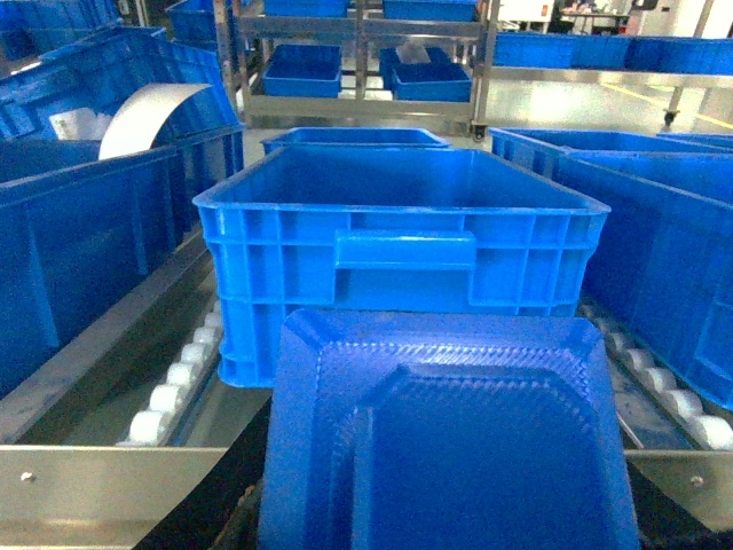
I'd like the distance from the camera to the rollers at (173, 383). The rollers at (173, 383) appears at a camera distance of 0.424 m.
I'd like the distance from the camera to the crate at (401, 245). The crate at (401, 245) appears at a camera distance of 0.329 m.
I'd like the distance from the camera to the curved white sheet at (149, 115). The curved white sheet at (149, 115) appears at a camera distance of 0.643 m.
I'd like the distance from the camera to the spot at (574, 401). The spot at (574, 401) appears at a camera distance of 0.065 m.
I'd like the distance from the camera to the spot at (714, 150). The spot at (714, 150) appears at a camera distance of 0.833 m.
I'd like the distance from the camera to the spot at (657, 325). The spot at (657, 325) appears at a camera distance of 0.455 m.
